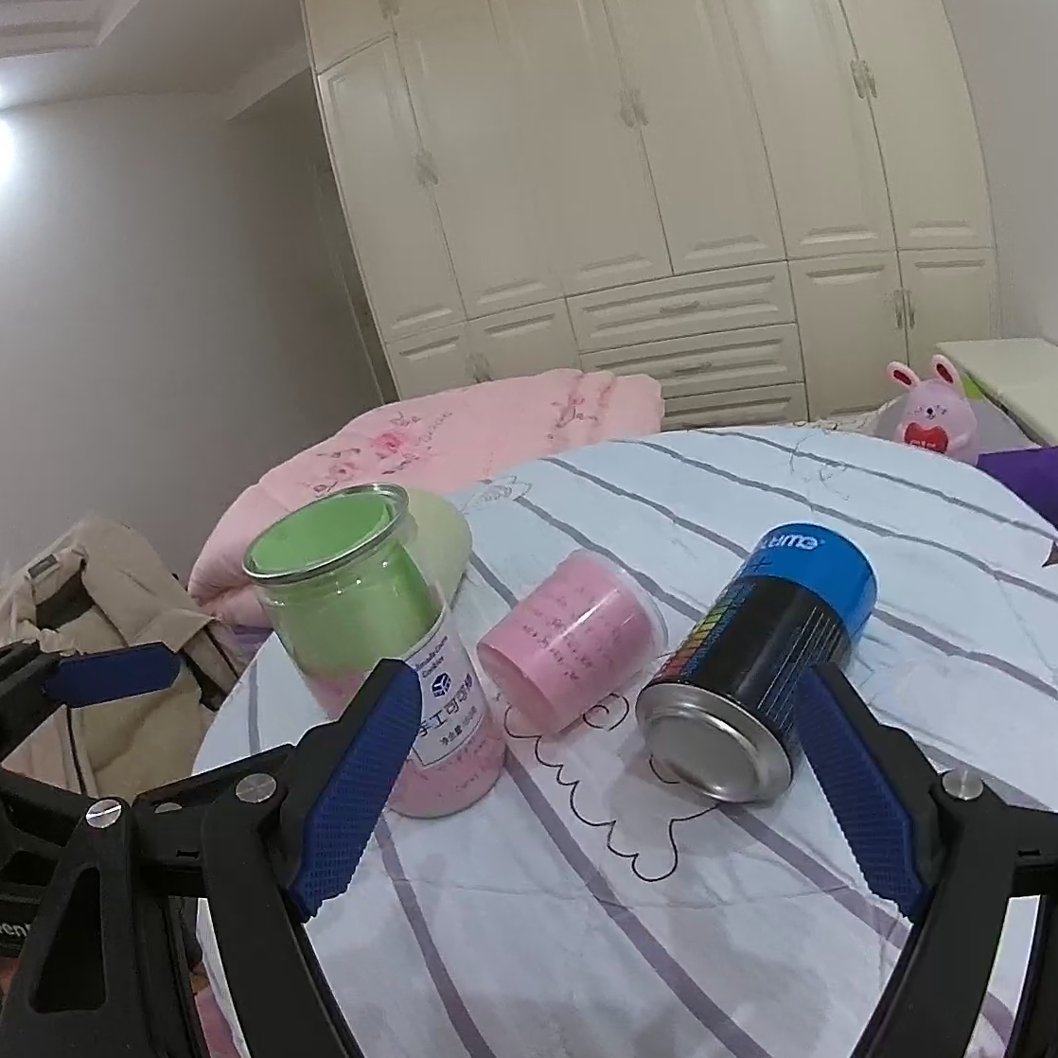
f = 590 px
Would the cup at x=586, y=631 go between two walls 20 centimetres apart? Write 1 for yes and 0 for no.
1
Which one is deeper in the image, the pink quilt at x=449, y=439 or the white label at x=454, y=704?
the pink quilt
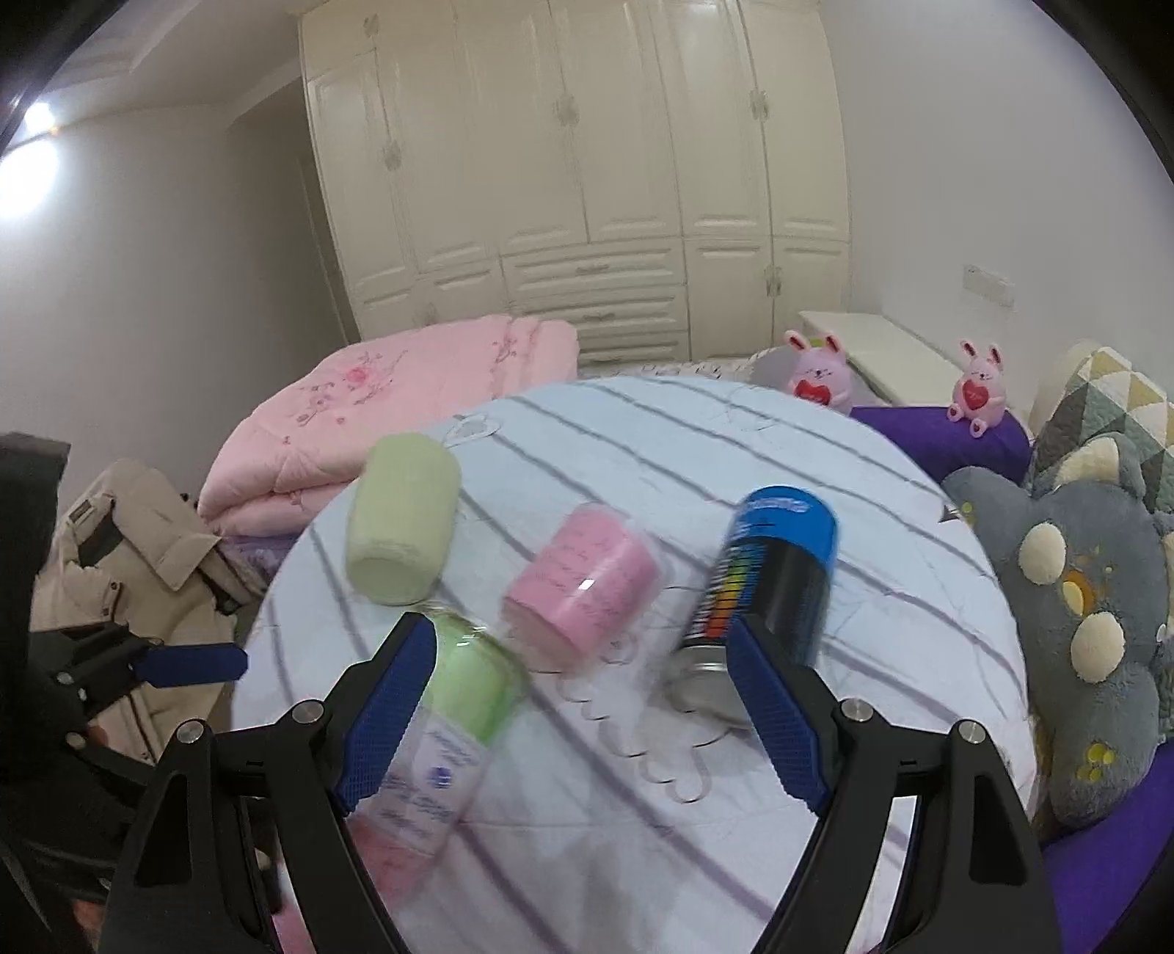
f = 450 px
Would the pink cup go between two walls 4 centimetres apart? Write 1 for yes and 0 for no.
0
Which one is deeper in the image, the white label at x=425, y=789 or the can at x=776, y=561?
the can
